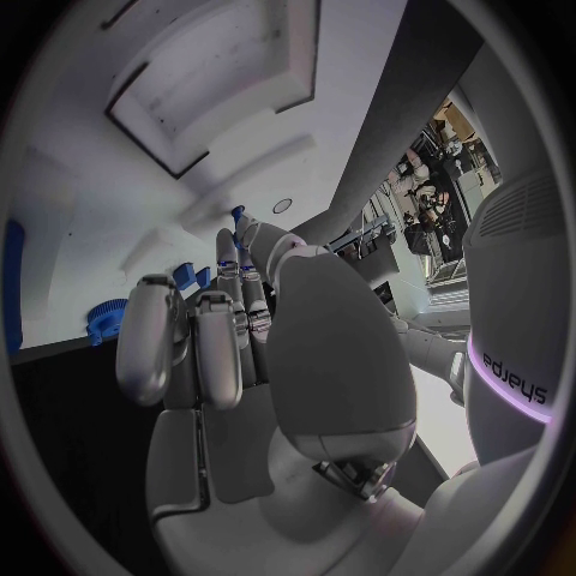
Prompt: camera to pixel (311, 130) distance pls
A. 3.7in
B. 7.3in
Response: A. 3.7in

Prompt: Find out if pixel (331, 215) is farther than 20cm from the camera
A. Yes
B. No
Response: A. Yes

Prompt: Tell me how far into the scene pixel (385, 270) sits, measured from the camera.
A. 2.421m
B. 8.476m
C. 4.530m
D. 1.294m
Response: D. 1.294m

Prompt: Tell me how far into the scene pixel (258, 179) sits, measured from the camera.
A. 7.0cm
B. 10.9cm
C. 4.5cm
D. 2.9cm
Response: B. 10.9cm

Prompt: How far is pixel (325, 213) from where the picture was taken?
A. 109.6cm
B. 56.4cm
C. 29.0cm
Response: C. 29.0cm

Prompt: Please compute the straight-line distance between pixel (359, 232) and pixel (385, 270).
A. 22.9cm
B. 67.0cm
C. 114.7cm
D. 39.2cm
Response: D. 39.2cm

